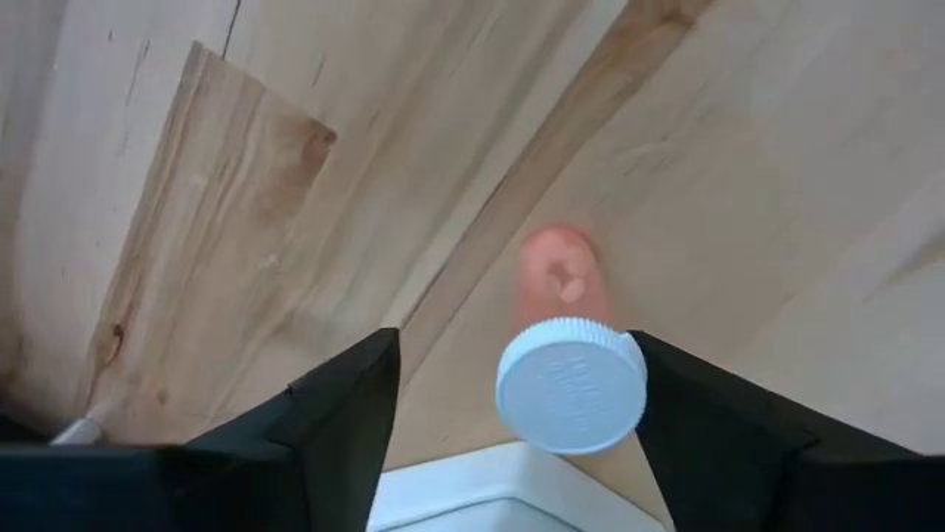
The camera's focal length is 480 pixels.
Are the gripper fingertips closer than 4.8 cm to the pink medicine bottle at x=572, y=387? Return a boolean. true
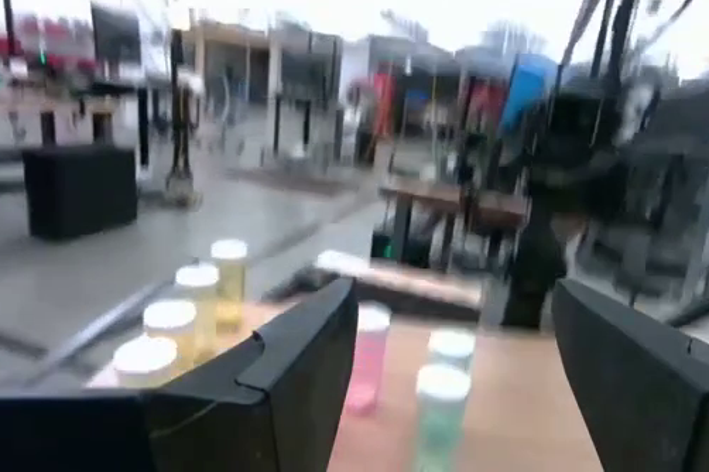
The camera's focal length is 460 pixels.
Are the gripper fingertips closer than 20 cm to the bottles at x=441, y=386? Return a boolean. true
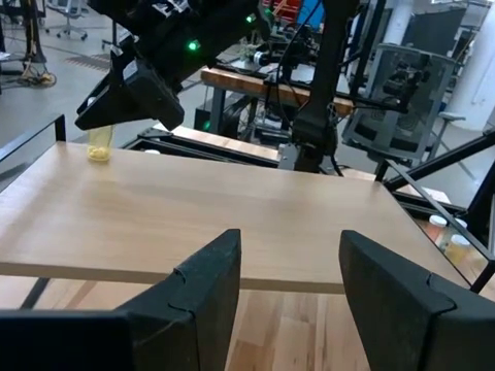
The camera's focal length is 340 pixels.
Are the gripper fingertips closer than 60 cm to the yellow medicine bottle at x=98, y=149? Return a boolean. true
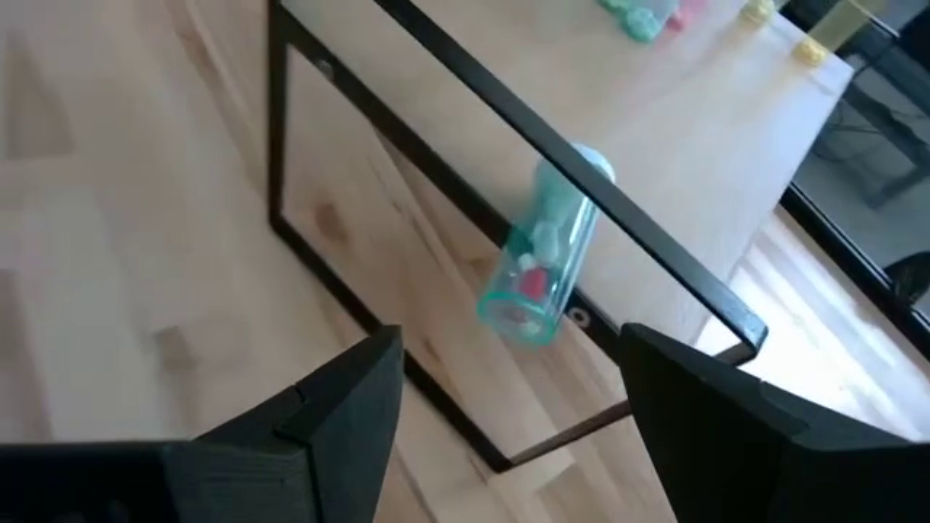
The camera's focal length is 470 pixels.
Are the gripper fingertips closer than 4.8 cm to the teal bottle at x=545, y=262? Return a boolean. true
